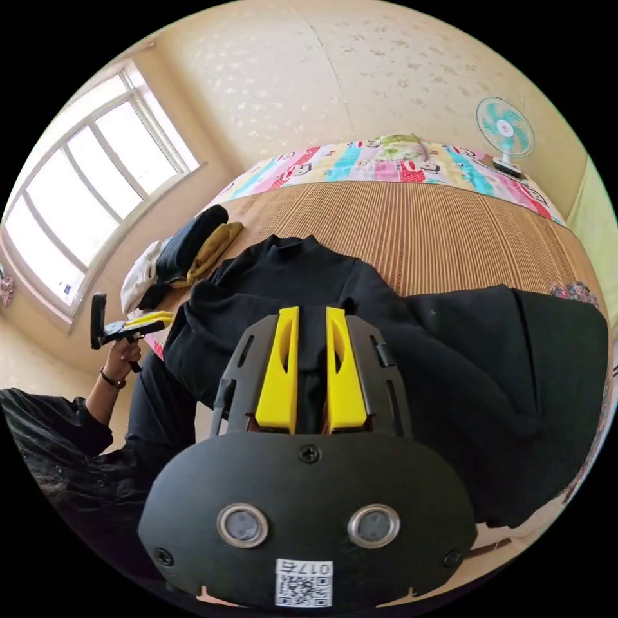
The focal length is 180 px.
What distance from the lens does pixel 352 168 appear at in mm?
651

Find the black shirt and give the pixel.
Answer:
[386,335]

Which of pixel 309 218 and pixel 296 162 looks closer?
pixel 309 218

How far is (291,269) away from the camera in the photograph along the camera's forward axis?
0.386m

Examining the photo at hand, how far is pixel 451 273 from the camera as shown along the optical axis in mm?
293

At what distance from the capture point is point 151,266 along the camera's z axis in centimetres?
48.1

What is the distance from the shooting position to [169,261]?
465 mm

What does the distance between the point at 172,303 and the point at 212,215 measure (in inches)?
13.14

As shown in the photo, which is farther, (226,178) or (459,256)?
(226,178)

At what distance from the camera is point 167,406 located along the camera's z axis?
384 millimetres

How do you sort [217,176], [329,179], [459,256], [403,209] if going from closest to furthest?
[459,256] < [403,209] < [329,179] < [217,176]

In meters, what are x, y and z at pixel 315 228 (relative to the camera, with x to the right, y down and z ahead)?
(0.013, -0.245, 0.470)

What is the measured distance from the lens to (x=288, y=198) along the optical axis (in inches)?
24.59

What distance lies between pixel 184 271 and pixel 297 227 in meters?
0.378

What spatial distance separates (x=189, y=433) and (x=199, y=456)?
563 millimetres

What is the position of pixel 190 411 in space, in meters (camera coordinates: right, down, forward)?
(-0.370, 0.290, 0.442)

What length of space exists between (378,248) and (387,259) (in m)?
0.041

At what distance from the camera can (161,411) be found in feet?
1.188
